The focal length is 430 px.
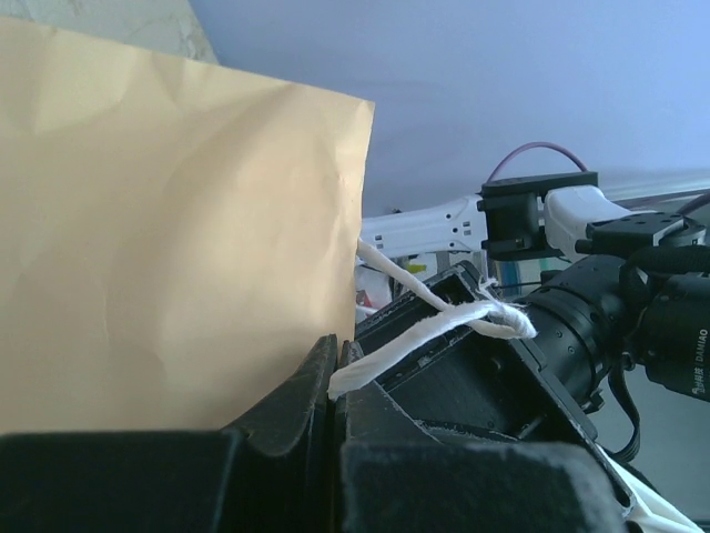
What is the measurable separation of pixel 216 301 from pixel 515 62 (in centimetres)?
67.3

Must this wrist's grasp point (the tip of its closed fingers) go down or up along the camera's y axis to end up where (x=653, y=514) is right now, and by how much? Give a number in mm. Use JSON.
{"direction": "down", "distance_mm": 70}

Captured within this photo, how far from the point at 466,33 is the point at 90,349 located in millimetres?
664

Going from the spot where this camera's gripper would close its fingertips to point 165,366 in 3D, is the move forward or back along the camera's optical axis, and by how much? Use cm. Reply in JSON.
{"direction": "back", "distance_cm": 1.8}

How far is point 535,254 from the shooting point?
50.0 centimetres

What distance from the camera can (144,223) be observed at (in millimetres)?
142

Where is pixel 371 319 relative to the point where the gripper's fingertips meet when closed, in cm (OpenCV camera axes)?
(1.2, -0.6, 1.5)

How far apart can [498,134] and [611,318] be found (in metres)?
0.613

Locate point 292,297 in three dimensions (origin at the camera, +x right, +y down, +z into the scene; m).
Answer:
(-0.023, 0.009, 0.146)

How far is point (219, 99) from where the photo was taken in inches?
6.06

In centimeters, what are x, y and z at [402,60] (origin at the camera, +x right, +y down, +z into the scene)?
(6.2, -32.3, 66.4)

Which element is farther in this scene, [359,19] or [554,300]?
[359,19]

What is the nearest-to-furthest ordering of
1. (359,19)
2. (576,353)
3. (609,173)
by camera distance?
(576,353), (359,19), (609,173)

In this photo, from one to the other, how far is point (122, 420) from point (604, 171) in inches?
34.89

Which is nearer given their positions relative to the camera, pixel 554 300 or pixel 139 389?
pixel 139 389

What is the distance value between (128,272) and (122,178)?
3.3cm

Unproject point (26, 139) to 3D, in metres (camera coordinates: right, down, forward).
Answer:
(-0.106, -0.041, 0.135)

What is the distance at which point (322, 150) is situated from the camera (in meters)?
0.158

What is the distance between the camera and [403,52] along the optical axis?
0.654 m

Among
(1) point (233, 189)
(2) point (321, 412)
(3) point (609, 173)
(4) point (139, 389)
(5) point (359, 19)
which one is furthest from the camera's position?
(3) point (609, 173)

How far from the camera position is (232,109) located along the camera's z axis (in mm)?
154

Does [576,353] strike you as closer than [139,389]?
No

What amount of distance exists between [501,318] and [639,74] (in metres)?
0.702

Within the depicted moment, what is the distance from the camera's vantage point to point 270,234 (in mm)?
150

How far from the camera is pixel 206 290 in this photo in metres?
0.139

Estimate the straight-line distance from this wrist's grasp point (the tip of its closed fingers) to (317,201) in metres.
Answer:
0.051

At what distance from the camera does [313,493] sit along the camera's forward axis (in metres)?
0.069
